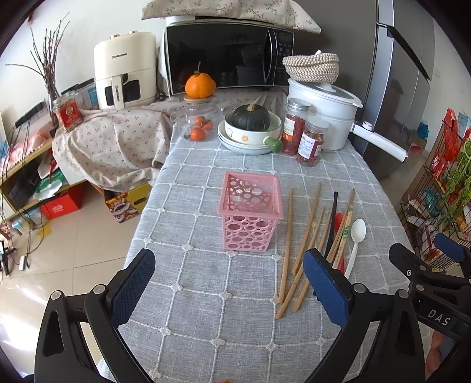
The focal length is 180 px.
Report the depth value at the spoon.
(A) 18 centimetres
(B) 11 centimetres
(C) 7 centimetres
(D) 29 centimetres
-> (D)
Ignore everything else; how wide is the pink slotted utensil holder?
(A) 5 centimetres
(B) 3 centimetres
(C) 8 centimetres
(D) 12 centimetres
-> (C)
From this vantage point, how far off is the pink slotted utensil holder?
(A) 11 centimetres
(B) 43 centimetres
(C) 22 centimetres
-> (C)
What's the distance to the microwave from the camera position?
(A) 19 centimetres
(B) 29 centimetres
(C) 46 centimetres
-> (C)
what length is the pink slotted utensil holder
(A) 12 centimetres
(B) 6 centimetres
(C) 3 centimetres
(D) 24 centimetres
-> (A)
